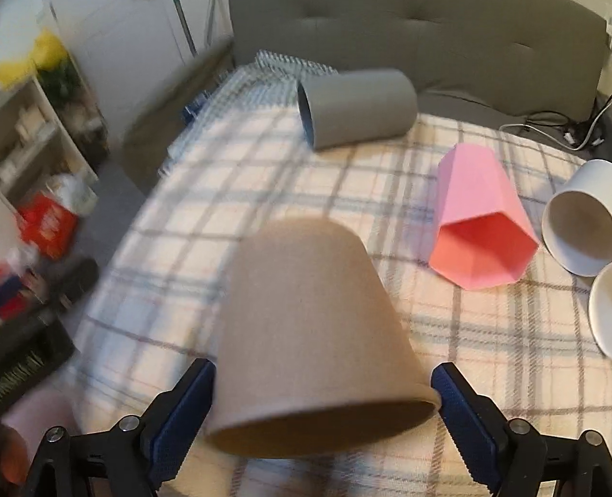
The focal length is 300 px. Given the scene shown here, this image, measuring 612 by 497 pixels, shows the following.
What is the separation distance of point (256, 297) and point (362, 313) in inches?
1.55

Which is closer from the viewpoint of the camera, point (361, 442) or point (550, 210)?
point (361, 442)

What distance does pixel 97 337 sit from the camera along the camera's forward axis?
19.0 cm

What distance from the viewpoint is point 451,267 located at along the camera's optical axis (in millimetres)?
178

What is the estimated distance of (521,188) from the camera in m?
0.22

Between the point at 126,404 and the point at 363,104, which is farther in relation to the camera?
the point at 363,104

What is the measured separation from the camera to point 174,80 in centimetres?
69.9

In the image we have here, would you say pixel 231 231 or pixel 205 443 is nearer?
pixel 205 443

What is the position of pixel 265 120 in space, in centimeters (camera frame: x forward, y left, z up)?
(32.6, 4.9, 15.2)

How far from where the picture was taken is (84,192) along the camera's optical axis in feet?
3.91

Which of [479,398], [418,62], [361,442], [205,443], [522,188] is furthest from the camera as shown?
[418,62]

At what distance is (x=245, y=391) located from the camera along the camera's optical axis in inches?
3.10

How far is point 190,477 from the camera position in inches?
4.94

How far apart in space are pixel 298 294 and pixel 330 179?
0.17m

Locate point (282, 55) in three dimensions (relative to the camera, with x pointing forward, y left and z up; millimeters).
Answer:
(785, 82, 610)

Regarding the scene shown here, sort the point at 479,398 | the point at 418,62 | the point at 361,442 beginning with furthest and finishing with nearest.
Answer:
the point at 418,62, the point at 361,442, the point at 479,398

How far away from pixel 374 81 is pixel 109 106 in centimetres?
180.4

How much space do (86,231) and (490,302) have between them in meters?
1.51

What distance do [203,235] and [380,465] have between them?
0.676 ft

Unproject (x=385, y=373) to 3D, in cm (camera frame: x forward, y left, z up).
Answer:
(8.0, -2.3, -3.7)

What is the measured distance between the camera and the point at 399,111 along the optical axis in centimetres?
23.8

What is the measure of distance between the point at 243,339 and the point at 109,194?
1553mm

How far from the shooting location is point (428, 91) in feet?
2.40
